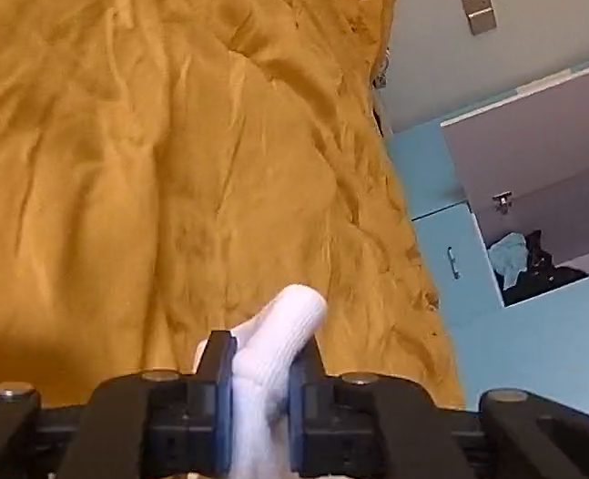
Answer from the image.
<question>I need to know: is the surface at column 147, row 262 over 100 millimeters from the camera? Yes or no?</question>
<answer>yes</answer>
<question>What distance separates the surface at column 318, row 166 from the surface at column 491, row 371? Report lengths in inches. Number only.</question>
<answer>56</answer>
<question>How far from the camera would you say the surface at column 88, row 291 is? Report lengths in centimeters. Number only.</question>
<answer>19</answer>
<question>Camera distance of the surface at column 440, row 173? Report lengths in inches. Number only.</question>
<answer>83</answer>
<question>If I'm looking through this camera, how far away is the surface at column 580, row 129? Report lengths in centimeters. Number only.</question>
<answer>181</answer>
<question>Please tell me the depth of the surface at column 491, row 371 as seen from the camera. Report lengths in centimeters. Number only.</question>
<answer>172</answer>
